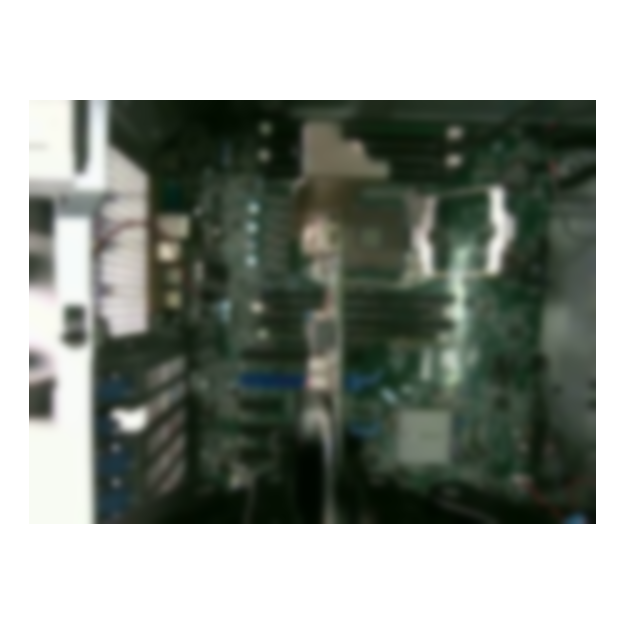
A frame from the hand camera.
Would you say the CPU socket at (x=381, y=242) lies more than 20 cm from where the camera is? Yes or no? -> yes
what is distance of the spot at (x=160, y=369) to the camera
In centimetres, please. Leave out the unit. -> 26.3
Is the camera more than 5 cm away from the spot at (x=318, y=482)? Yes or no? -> yes
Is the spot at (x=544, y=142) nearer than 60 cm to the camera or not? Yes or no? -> yes
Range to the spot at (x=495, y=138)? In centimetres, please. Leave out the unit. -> 33.6
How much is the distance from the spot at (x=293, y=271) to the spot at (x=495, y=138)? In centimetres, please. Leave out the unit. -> 19.0
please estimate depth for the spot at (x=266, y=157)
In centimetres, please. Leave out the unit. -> 31.2
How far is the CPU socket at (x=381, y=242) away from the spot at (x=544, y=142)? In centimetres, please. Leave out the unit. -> 15.2
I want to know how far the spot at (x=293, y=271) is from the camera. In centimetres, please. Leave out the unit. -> 33.4
